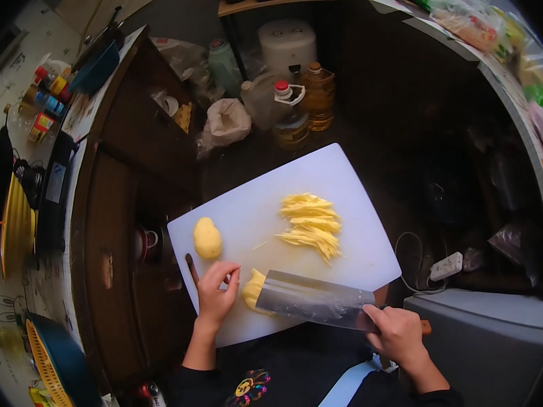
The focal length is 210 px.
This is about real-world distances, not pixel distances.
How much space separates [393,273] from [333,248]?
0.141 meters

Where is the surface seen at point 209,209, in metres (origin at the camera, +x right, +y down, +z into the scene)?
(-0.136, 0.012, 0.447)

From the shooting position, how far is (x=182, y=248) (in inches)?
17.45

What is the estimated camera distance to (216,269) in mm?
322

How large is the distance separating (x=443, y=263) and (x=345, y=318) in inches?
24.49

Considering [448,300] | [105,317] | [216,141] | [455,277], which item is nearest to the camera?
[105,317]

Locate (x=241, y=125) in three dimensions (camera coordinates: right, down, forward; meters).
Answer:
(-0.126, -0.336, 0.853)

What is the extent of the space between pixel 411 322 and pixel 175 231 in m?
0.505

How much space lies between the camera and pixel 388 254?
36.0 centimetres

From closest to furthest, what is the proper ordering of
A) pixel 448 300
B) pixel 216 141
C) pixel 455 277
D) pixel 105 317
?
pixel 105 317, pixel 448 300, pixel 455 277, pixel 216 141

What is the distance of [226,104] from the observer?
87.0 cm

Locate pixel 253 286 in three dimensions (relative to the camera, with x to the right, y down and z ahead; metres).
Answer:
(-0.035, 0.163, 0.387)

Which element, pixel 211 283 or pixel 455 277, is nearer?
pixel 211 283

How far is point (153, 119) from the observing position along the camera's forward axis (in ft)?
1.941

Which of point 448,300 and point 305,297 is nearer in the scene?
point 305,297

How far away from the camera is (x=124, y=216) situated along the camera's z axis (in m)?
0.436

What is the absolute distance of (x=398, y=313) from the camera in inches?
9.54

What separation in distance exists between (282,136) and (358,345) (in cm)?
72.2

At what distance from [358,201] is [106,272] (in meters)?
0.567

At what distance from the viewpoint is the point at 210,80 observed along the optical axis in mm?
905

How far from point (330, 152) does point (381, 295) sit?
1.157 ft

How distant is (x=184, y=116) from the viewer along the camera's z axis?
3.012 feet

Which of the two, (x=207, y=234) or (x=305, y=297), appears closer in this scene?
(x=305, y=297)
